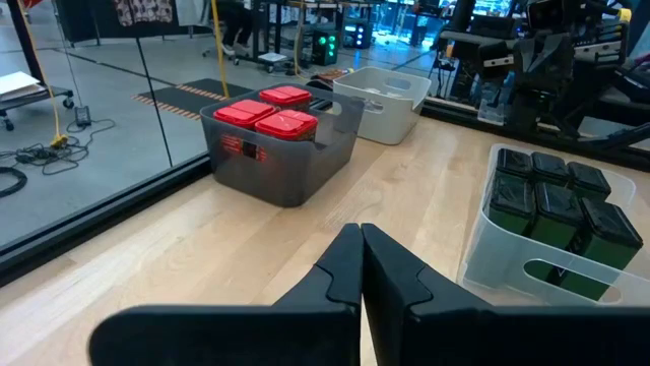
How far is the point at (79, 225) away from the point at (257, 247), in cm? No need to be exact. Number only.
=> 15
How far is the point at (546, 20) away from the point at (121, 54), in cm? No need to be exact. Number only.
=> 472
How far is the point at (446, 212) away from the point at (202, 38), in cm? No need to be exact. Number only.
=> 573
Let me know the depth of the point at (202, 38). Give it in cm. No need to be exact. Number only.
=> 516
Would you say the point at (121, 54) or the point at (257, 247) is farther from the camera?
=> point at (121, 54)
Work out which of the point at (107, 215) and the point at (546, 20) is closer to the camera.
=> point at (107, 215)
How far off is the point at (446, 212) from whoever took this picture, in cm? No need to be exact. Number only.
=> 38
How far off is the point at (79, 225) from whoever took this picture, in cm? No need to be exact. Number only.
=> 28
